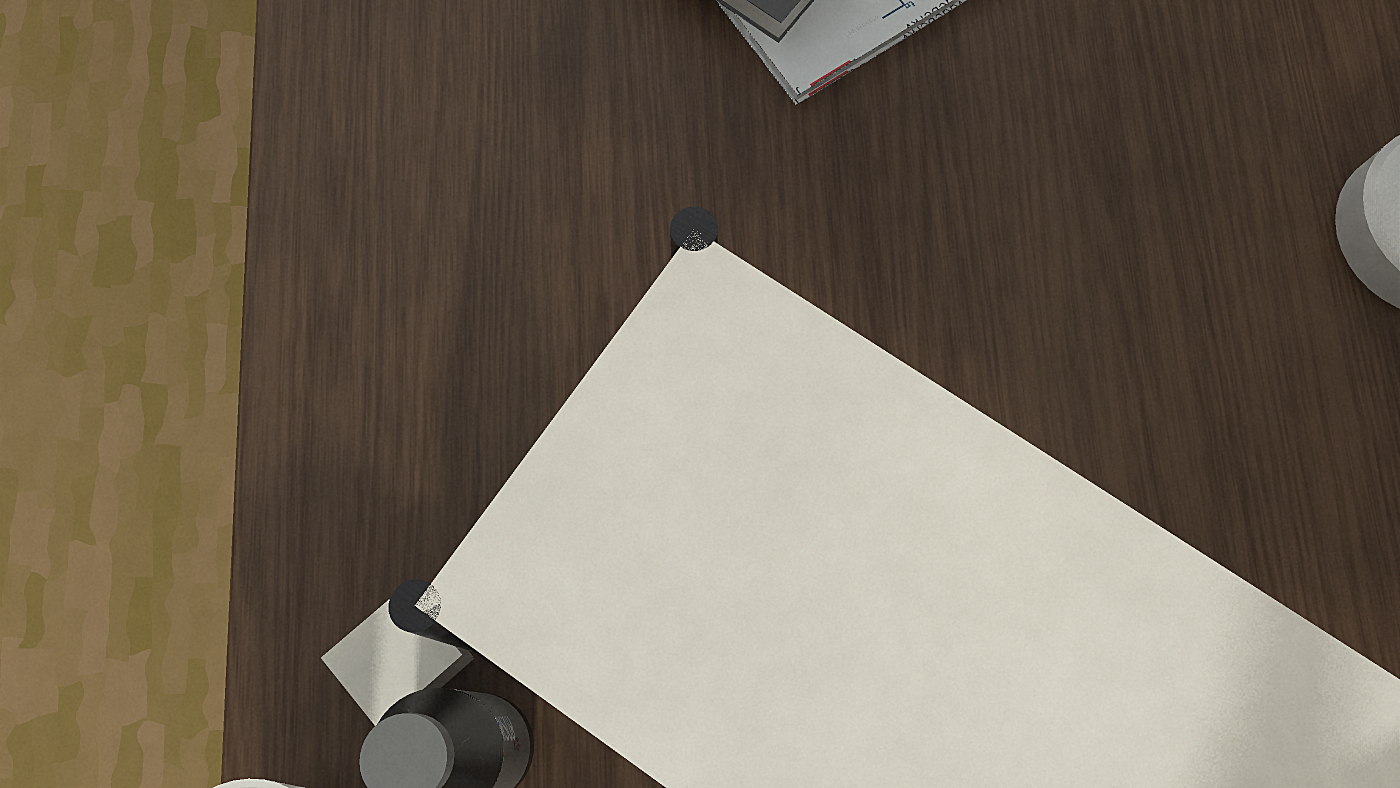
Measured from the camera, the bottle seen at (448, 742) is forty-two centimetres away.
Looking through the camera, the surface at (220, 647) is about one hundred twenty centimetres away.
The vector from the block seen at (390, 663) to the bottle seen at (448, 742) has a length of thirteen centimetres.
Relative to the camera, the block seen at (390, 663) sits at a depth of fifty-four centimetres.
